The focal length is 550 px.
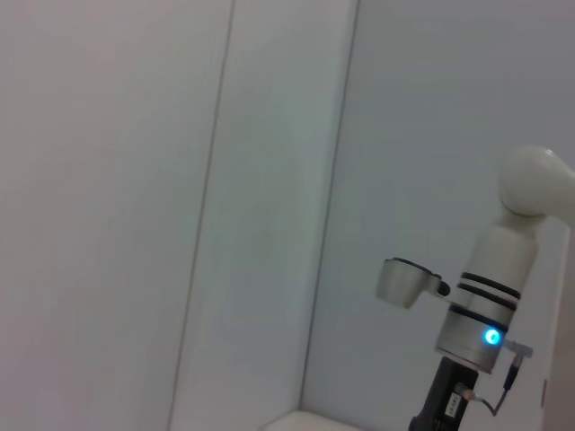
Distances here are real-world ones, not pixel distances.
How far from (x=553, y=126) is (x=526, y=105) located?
0.173ft

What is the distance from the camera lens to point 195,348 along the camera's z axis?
0.69m

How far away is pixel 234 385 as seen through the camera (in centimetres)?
78.9

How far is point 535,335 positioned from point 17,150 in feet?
2.56

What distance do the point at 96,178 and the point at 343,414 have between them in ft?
2.21

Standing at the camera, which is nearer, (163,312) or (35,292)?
(35,292)

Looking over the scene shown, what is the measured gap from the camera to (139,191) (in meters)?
0.56

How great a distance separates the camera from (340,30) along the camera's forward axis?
972mm

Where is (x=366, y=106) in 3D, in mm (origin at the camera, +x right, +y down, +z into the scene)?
(153, -203, 997)

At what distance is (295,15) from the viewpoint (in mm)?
818

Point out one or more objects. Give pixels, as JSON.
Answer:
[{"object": "blue light", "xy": [491, 337]}]

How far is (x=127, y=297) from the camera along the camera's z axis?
561 millimetres

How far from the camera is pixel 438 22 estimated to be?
950 millimetres

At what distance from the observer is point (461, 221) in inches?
36.11

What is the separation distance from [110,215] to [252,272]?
307mm

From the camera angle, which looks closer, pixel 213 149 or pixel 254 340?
pixel 213 149

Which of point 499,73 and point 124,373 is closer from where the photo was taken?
point 124,373

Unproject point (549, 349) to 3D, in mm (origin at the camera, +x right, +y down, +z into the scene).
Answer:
(416, 206, 861)
